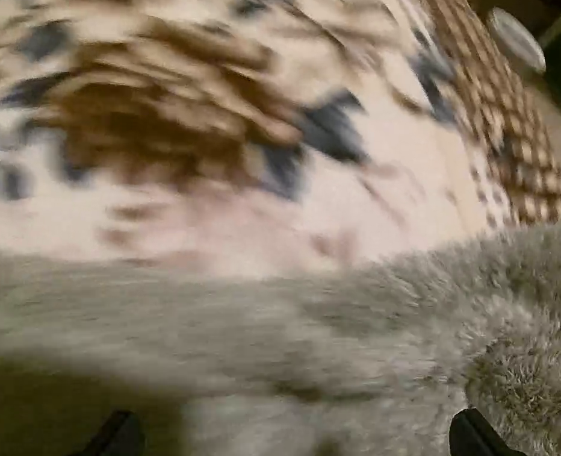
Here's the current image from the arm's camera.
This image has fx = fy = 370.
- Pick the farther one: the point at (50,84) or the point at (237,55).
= point at (237,55)
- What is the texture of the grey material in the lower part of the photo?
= It looks soft and fluffy, with a fuzzy pile.
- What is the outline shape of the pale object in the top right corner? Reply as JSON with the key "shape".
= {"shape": "oval"}
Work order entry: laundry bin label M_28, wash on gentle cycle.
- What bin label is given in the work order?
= M_28
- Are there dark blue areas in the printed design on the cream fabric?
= Yes, the printed design includes dark blue areas.
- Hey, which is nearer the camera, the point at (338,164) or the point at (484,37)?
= point at (338,164)
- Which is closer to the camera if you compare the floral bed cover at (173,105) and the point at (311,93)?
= floral bed cover at (173,105)
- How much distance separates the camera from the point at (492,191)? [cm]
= 23.7
